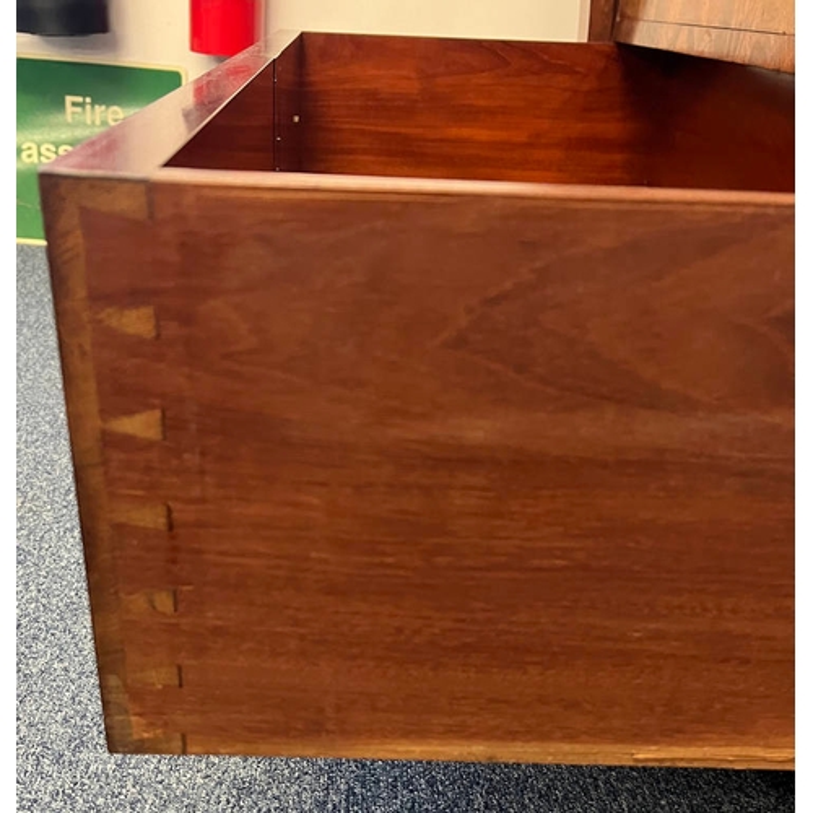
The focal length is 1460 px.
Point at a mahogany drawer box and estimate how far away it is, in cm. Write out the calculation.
Location: (438, 404)
Edge pixels: (47, 221), (789, 573)
Size in the image = sqrt((789 - 47)^2 + (573 - 221)^2) = 821 px
True size ≈ 30.7 cm
Depth = focal length * true size / size in the image = 1460 * 30.7 / 821 = 54.6 cm
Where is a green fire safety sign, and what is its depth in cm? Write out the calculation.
Location: (70, 116)
Edge pixels: (17, 236), (121, 65)
Size in the image = sqrt((121 - 17)^2 + (236 - 65)^2) = 200 px
True size ≈ 18.5 cm
Depth = focal length * true size / size in the image = 1460 * 18.5 / 200 = 135.1 cm
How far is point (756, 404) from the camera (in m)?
0.537
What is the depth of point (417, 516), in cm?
54.6
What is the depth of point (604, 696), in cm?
56.9
